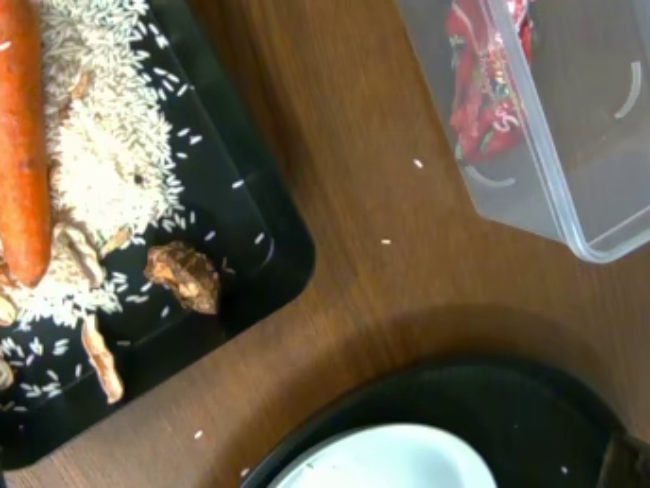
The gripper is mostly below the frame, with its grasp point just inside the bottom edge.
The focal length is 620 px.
Input: Estimate the distance between the camera and the brown chunk near <182, 271>.
A) 654 millimeters
B) 307 millimeters
Output: B
Input: Sideways adjustment for the brown chunk near <182, 271>?
A) left 62 millimeters
B) right 62 millimeters
Output: A
